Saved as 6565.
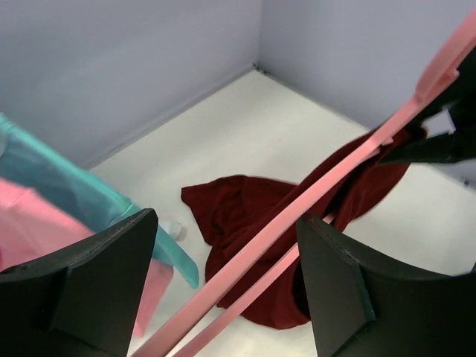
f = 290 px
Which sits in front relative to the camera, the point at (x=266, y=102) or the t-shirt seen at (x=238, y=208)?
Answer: t-shirt seen at (x=238, y=208)
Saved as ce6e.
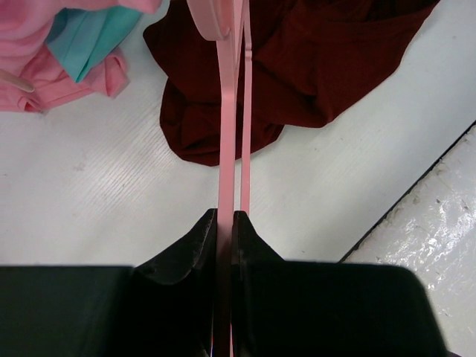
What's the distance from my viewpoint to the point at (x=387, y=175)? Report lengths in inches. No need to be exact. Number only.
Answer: 14
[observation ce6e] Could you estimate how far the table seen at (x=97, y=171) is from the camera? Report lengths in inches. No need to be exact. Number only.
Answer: 15
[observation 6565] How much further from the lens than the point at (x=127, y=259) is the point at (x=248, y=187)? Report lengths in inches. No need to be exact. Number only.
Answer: 18
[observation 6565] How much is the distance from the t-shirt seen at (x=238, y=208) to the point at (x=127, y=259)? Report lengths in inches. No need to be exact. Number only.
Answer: 17
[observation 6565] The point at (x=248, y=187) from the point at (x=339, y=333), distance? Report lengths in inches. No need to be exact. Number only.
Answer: 19
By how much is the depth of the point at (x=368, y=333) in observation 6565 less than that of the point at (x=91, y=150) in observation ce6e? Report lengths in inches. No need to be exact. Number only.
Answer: 12
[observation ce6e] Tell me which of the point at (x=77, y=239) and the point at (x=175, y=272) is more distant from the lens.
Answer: point at (x=77, y=239)
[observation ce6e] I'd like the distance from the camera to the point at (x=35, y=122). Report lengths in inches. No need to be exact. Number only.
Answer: 15
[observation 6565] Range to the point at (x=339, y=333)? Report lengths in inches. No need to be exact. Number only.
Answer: 3
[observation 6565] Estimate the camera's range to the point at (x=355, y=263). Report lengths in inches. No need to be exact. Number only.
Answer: 3
